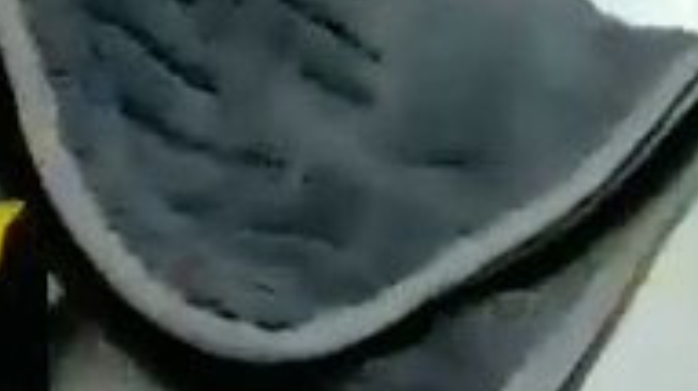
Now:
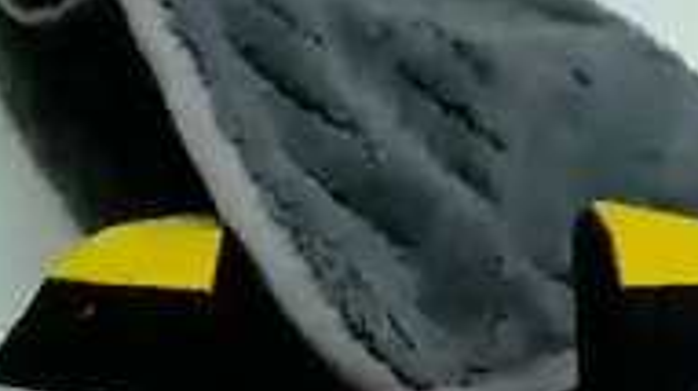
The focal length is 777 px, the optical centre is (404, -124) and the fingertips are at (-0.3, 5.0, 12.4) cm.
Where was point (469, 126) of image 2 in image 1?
[345, 41]
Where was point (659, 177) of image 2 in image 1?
[536, 74]
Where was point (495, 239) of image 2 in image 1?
[362, 150]
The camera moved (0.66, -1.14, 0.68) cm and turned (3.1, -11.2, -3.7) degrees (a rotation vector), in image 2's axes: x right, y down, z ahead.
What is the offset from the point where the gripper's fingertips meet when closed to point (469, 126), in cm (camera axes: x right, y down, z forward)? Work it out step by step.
Same point in image 1: (345, 41)
Lens distortion: too large to triangulate
Depth ≈ 18.2 cm
Right of the camera ≈ 1.6 cm
Down from the camera ≈ 6.1 cm
From the fingertips = (right, down, depth) − fingertips = (1.6, 6.1, 18.2) − (-0.3, 5.0, 12.4) = (1.9, 1.1, 5.8) cm
Between the fingers? no
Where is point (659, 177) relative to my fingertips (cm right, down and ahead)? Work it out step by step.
Same point in image 1: (536, 74)
Lens distortion: too large to triangulate
Depth ≈ 17.6 cm
Right of the camera ≈ 6.3 cm
Down from the camera ≈ 7.5 cm
From the fingertips = (right, down, depth) − fingertips = (6.3, 7.5, 17.6) − (-0.3, 5.0, 12.4) = (6.6, 2.5, 5.2) cm
Between the fingers? no
